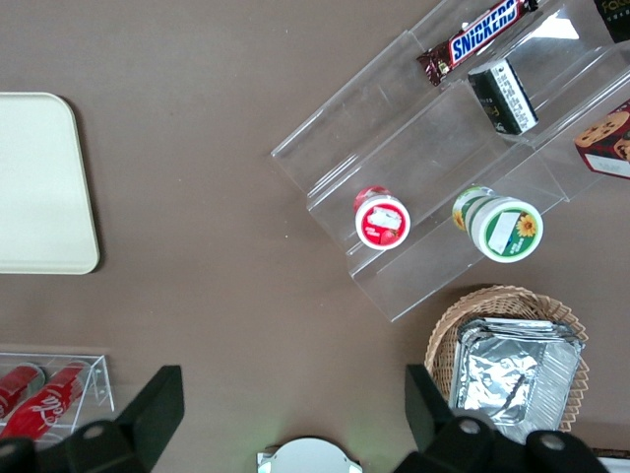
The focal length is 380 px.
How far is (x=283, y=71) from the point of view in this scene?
49.9 centimetres

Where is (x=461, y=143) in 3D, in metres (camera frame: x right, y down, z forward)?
(0.191, -0.126, 0.509)

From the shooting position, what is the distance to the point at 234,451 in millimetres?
690

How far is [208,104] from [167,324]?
0.352 m

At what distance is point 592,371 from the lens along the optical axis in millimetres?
618

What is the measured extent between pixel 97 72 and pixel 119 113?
0.190 ft

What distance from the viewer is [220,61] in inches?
19.62

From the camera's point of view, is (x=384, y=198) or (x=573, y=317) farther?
(x=573, y=317)

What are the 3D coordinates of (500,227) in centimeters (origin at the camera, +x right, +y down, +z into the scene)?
(15.2, -0.8, 31.7)

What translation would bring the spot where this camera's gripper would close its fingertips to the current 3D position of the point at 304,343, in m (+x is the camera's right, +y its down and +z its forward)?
(-0.014, 0.120, 0.464)

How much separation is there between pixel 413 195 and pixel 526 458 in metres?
0.464

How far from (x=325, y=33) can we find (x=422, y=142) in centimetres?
19.0

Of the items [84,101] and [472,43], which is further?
[84,101]

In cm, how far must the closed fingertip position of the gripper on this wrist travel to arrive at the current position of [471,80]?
37.3

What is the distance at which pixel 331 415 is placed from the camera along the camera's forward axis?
65.9 centimetres

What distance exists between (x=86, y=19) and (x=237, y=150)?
25.2 centimetres

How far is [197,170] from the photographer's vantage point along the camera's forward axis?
542 mm

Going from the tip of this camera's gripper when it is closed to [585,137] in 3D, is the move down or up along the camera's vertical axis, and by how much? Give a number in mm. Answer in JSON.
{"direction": "up", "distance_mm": 149}

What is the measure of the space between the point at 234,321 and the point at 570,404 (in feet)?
1.788

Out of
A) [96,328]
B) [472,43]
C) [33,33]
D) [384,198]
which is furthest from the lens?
[96,328]

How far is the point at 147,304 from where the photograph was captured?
60.8 centimetres

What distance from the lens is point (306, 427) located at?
2.193 feet

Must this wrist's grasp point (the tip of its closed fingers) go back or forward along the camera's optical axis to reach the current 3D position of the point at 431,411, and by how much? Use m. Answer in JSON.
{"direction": "back", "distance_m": 0.049}

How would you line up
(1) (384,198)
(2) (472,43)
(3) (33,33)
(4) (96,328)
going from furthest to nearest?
(4) (96,328) > (3) (33,33) > (2) (472,43) > (1) (384,198)

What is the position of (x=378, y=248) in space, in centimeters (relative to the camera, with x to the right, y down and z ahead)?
(6.1, 1.2, 39.2)

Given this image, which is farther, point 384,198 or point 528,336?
point 528,336

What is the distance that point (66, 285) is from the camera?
0.602 m
